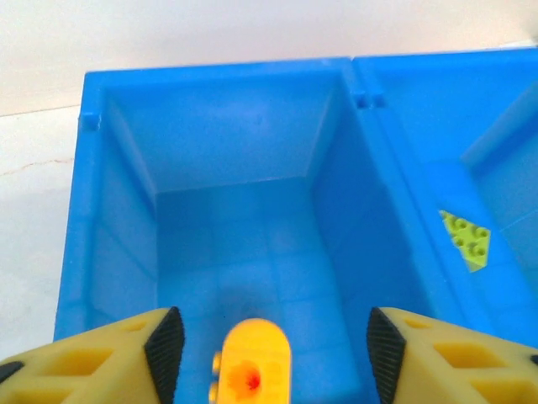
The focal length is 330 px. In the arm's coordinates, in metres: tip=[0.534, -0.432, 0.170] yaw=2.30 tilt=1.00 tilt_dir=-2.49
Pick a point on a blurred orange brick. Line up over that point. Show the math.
Blurred orange brick: at (251, 366)
Going straight down, the gripper lands at: (253, 361)
Gap right in the image ~ -0.001 m
Gap up in the image ~ -0.003 m
Image right, in the arm's axes = (cos(yaw), sin(yaw)) = (cos(2.30), sin(2.30)) = (-0.666, 0.746)
Image up, in the arm's axes = (-sin(yaw), cos(yaw)) = (-0.746, -0.666)
Move = gap right * image right + gap up * image up = -0.001 * (-0.666, 0.746) + (-0.003) * (-0.746, -0.666) = (0.003, 0.001) m
Target = tip + move = (0.534, -0.432) + (0.003, 0.001) = (0.537, -0.431) m
Length of the move = sqrt(0.003**2 + 0.001**2) = 0.003 m
Lined up already (within 0.02 m)? 0.003 < 0.02, so yes
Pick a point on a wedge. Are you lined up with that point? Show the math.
Wedge: at (467, 241)
Going straight down, the gripper lands at: (253, 361)
Gap right in the image ~ 0.159 m
Gap up in the image ~ 0.082 m
Image right, in the arm's axes = (cos(yaw), sin(yaw)) = (cos(2.30), sin(2.30)) = (-0.666, 0.746)
Image up, in the arm's axes = (-sin(yaw), cos(yaw)) = (-0.746, -0.666)
Move = gap right * image right + gap up * image up = 0.159 * (-0.666, 0.746) + 0.082 * (-0.746, -0.666) = (-0.167, 0.064) m
Target = tip + move = (0.534, -0.432) + (-0.167, 0.064) = (0.367, -0.368) m
Length of the move = sqrt((-0.167)**2 + 0.064**2) = 0.179 m
Lined up (within 0.02 m)? 0.179 >= 0.02, so no
